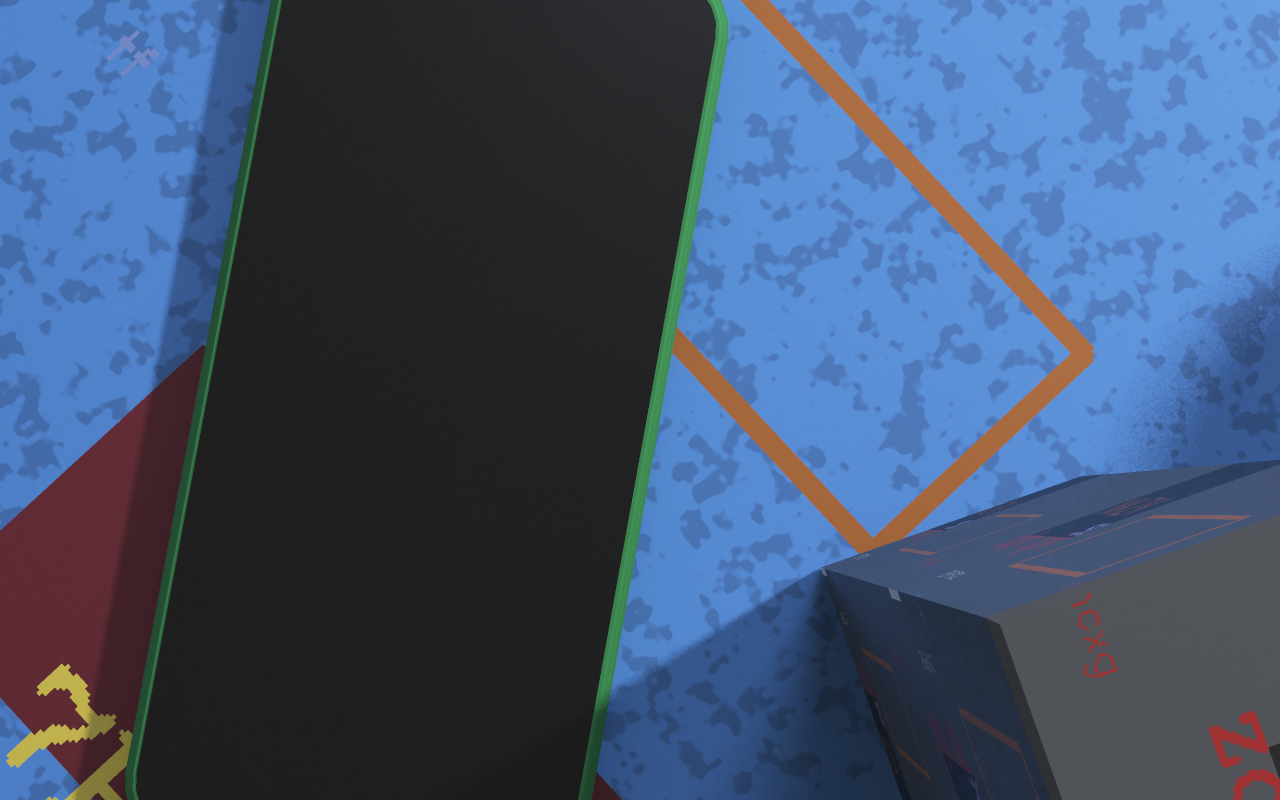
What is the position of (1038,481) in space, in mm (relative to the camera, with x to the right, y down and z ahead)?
(62, 13, 389)

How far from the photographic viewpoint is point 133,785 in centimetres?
37.9

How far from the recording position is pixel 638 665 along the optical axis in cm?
38.8

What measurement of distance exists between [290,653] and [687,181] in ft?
0.31

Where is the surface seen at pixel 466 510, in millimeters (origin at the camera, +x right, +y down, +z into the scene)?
(-26, 17, 381)

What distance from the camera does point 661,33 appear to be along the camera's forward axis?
38.4 cm

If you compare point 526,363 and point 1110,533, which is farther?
point 526,363

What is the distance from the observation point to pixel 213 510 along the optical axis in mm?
381

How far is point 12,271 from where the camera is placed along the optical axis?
391 millimetres

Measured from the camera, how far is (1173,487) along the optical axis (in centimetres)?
28.3

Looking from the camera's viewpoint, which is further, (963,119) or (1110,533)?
(963,119)

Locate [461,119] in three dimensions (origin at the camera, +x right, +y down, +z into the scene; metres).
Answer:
(-0.027, -0.043, 0.384)

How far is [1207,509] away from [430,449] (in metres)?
0.17

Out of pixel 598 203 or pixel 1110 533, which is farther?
pixel 598 203

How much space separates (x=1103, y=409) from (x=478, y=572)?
10.0cm

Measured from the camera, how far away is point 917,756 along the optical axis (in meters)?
0.33

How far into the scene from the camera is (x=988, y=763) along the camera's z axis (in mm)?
239

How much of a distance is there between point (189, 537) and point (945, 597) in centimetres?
17.2

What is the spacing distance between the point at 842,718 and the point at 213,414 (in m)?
0.11

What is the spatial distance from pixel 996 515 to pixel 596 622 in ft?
0.21

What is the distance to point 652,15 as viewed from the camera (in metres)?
0.38
